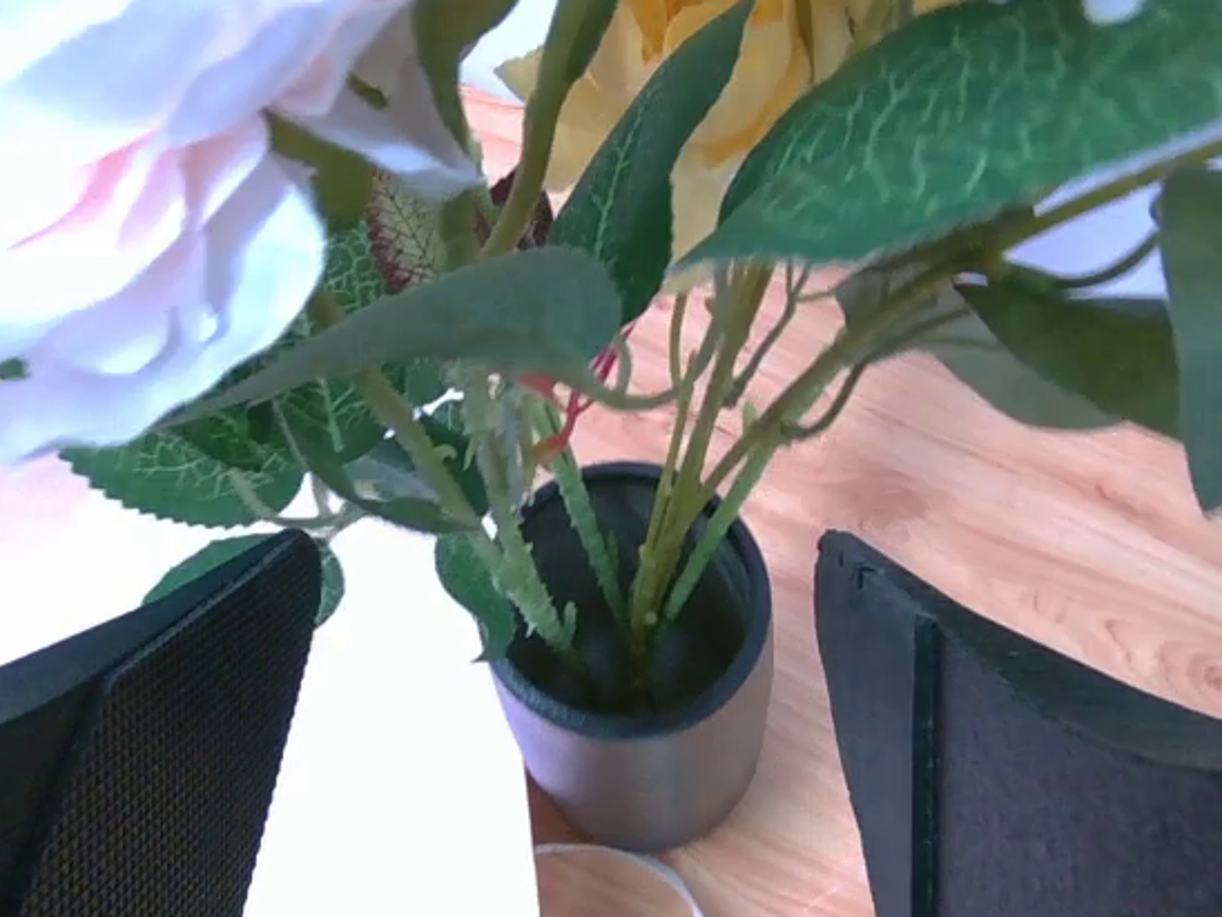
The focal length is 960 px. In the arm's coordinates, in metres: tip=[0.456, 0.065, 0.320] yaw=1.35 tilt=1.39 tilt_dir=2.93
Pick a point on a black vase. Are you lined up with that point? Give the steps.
Black vase: pixel (643, 764)
Going straight down, the gripper lands at: (585, 698)
Offset right in the image ≈ 0.013 m
Offset up in the image ≈ -0.008 m
Image right, in the arm's axes = (cos(yaw), sin(yaw)) = (cos(1.35), sin(1.35)) = (0.219, 0.976)
Image up, in the arm's axes = (-sin(yaw), cos(yaw)) = (-0.976, 0.219)
Move = offset right * image right + offset up * image up = 0.013 * (0.219, 0.976) + (-0.008) * (-0.976, 0.219) = (0.011, 0.011) m
New position = tip + move = (0.456, 0.065) + (0.011, 0.011) = (0.467, 0.076) m
Distance to move = sqrt(0.011^2 + 0.011^2) = 0.016 m
Lined up (within 0.02 m)? 0.016 < 0.02, so yes
